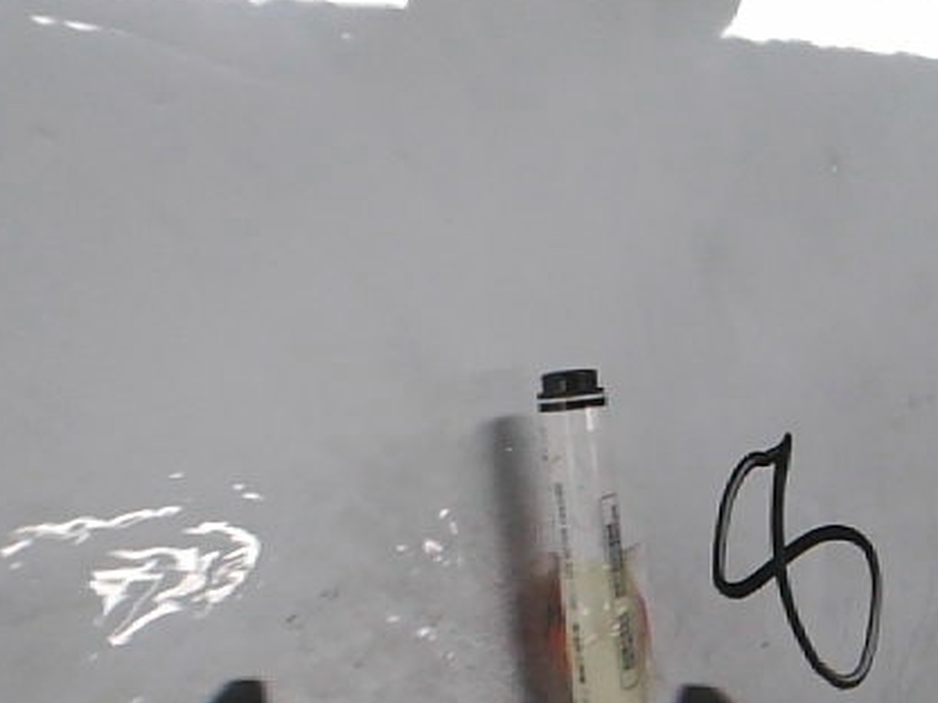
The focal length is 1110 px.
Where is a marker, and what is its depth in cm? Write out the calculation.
Pixel: (603, 623)
Opposite edges: (571, 671), (645, 661)
Size in pixels = √((645 − 571)² + (671 − 661)²) = 75 px
Actual size ≈ 1.7 cm
Depth = focal length × actual size / size in pixels = 1110 × 1.7 / 75 = 25.2 cm
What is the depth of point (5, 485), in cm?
20.5
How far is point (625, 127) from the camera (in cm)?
29.3
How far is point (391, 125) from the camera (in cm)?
25.3
